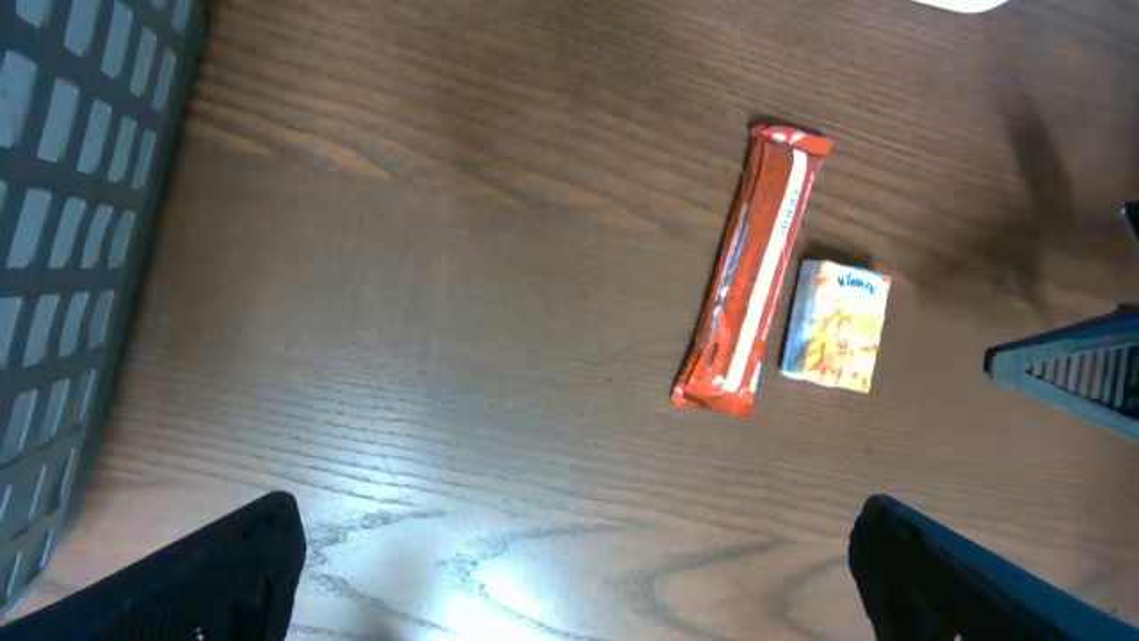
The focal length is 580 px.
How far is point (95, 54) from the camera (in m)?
0.208
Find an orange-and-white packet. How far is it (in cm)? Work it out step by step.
Position in the image: (718, 380)
Edges: (709, 408), (794, 129)
Apparent span = sqrt((794 - 709)**2 + (408 - 129)**2) = 292 px
Physical span ~ 17.8 cm
Distance = focal length * physical span / apparent span = 580 * 17.8 / 292 = 35.4 cm
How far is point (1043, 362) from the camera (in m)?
0.294
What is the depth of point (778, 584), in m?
0.383
